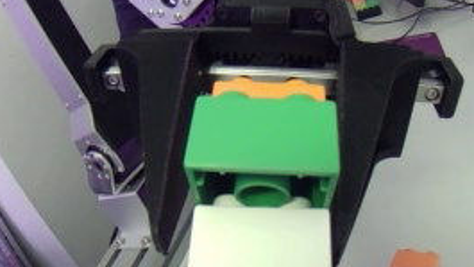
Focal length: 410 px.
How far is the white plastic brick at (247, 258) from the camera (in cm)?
9.7
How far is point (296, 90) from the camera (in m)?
0.113
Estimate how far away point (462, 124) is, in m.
0.467
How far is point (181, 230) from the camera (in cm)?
44.9
